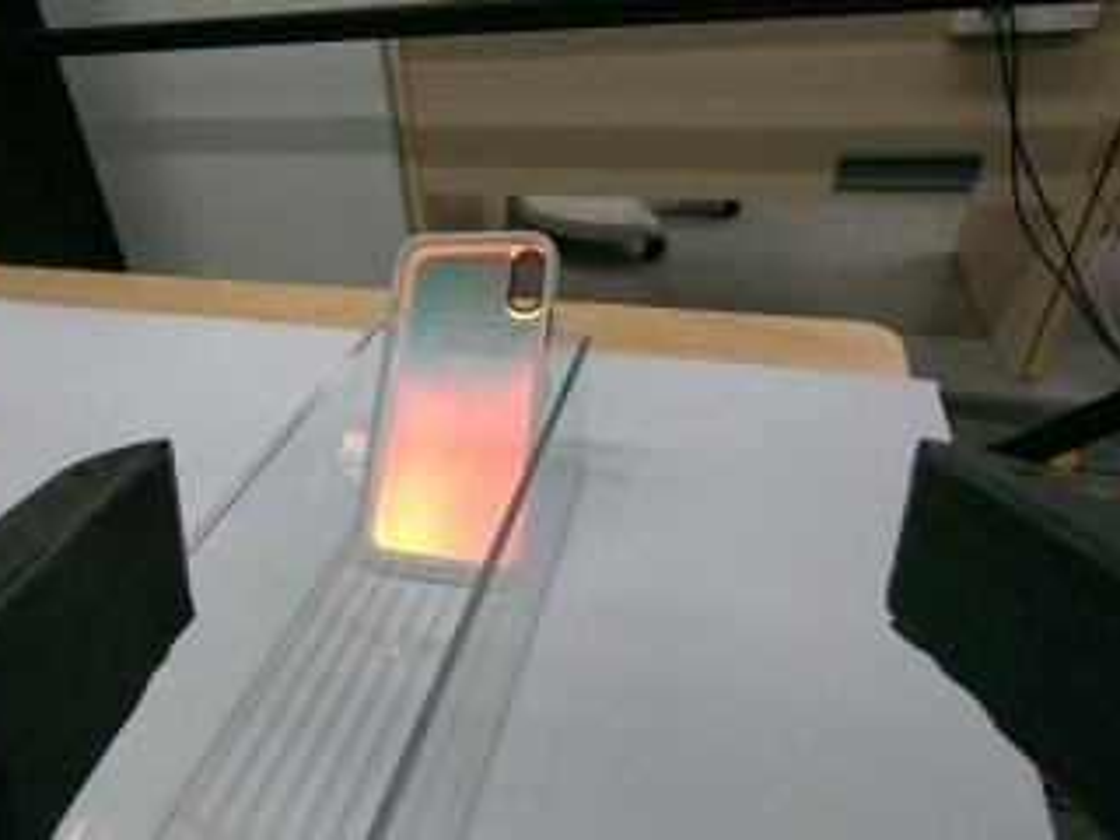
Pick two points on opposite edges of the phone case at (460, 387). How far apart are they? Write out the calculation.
Actual size: about 14.3 cm
Endpoints: (438, 560), (480, 234)
Size in the image = sqrt((480 - 438)^2 + (560 - 234)^2) = 329 px
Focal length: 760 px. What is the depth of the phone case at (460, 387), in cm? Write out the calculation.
Depth = focal length * actual size / size in the image = 760 * 14.3 / 329 = 33.0 cm
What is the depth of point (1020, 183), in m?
1.200
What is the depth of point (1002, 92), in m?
1.141
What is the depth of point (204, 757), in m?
0.257
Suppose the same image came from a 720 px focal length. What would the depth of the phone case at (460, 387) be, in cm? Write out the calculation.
Depth = focal length * actual size / size in the image = 720 * 14.3 / 329 = 31.3 cm
